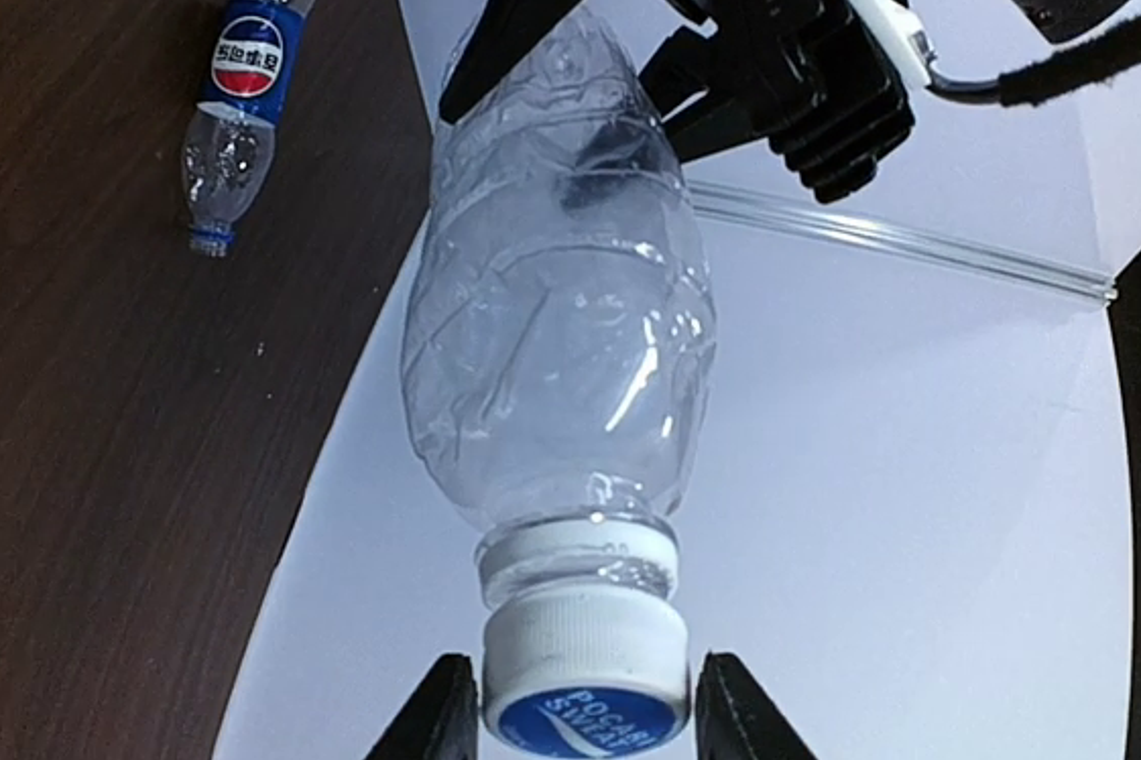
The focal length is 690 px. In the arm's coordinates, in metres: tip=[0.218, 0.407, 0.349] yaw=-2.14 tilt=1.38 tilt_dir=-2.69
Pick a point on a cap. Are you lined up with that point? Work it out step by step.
Cap: at (584, 661)
Where the gripper would land if it went straight down: (588, 689)
Gap right in the image ~ 0.002 m
Gap up in the image ~ 0.015 m
Image right, in the arm's axes = (cos(yaw), sin(yaw)) = (cos(-2.14), sin(-2.14)) = (-0.539, -0.842)
Image up, in the arm's axes = (-sin(yaw), cos(yaw)) = (0.842, -0.539)
Move = gap right * image right + gap up * image up = 0.002 * (-0.539, -0.842) + 0.015 * (0.842, -0.539) = (0.012, -0.010) m
Target = tip + move = (0.218, 0.407) + (0.012, -0.010) = (0.230, 0.397) m
Length of the move = sqrt(0.012**2 + (-0.010)**2) = 0.016 m
Lined up (within 0.02 m)? 0.016 < 0.02, so yes
